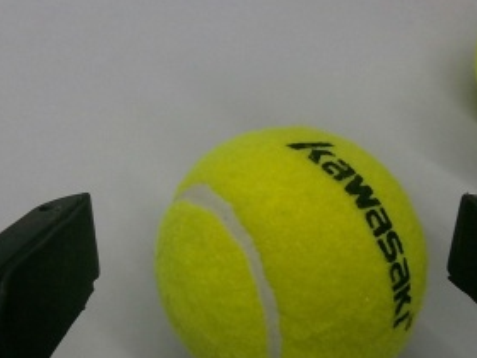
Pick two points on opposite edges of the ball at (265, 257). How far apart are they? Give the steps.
Real span ≈ 5.8 cm
Endpoints: (155, 257), (426, 257)
Apparent span = 426 − 155 = 271 px
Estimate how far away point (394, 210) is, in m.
0.074
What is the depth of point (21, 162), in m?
0.151
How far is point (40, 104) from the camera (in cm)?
16.4
